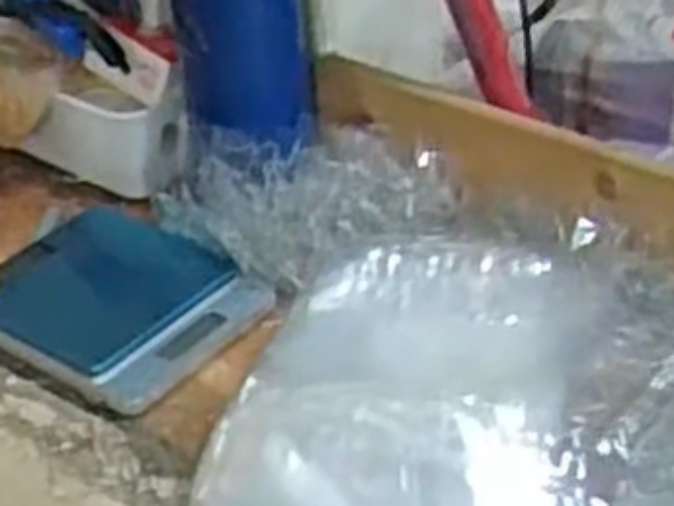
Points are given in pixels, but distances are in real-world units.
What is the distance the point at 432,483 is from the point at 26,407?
206 millimetres

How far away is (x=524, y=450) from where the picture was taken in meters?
0.546

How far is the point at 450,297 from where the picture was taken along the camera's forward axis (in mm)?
606

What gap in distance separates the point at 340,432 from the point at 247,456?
0.041 metres

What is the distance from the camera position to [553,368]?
58.5 cm

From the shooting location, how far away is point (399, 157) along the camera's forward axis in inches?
27.24

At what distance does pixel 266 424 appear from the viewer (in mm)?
567

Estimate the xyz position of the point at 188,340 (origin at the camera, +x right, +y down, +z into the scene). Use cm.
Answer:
(-7.0, 4.2, 65.5)

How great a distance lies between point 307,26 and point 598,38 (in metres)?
0.147

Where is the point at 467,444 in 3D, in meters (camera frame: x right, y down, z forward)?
(0.052, 0.076, 0.543)

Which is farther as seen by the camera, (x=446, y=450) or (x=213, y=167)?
(x=213, y=167)

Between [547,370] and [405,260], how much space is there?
0.283 ft

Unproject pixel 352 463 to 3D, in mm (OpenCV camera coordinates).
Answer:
(6, 84, 545)

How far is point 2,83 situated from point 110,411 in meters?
0.205

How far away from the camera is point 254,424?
570 mm

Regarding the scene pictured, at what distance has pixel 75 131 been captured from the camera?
74.0cm

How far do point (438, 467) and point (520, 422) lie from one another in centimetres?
4.3

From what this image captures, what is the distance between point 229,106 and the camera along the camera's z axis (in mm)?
684

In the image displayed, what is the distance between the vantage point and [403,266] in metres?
0.623
